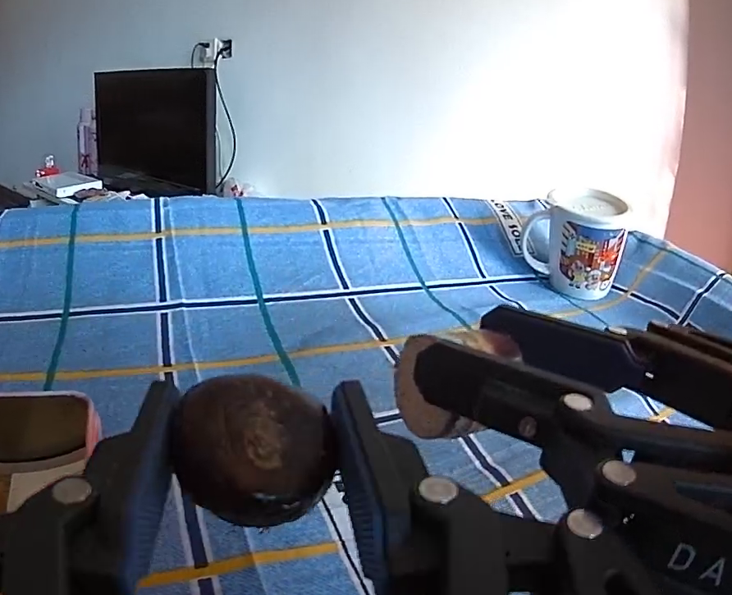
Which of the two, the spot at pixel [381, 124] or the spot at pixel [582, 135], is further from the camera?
spot at pixel [381, 124]
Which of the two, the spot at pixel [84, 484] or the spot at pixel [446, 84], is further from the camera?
spot at pixel [446, 84]
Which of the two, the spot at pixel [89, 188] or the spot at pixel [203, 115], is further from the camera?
spot at pixel [89, 188]
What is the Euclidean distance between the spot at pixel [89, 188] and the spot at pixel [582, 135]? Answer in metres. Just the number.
1.88
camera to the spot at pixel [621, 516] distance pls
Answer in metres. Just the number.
0.08
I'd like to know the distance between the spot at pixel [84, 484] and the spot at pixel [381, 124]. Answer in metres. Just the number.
1.43
